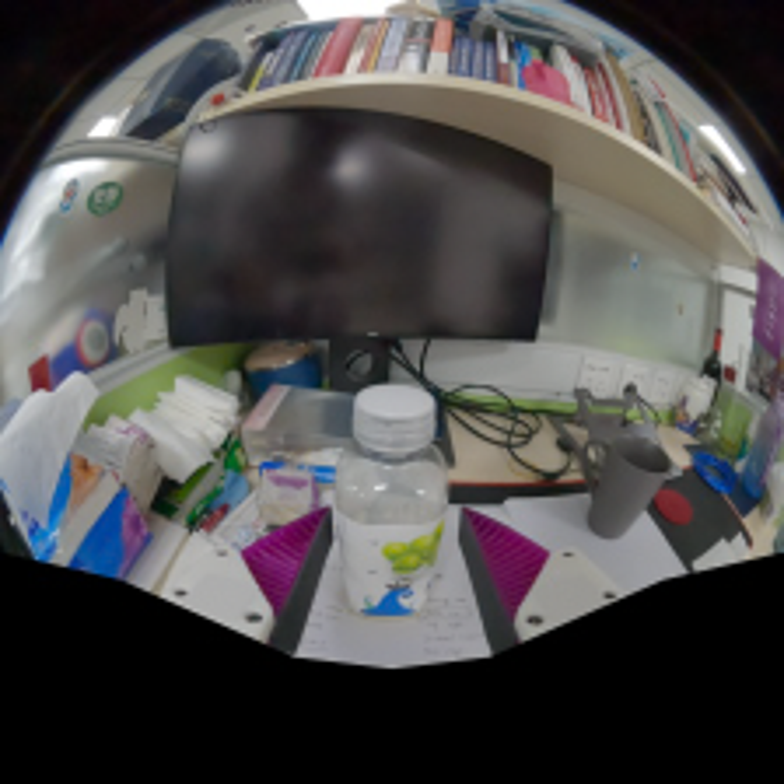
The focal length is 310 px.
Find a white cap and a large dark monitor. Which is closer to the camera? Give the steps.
White cap: at (397, 414), depth ≈ 13.8 cm
Large dark monitor: at (362, 218), depth ≈ 33.7 cm
Depths: 13.8 < 33.7
Closer to the camera: white cap
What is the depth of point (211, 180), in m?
0.260
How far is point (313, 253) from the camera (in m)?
0.342
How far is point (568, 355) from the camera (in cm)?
51.4
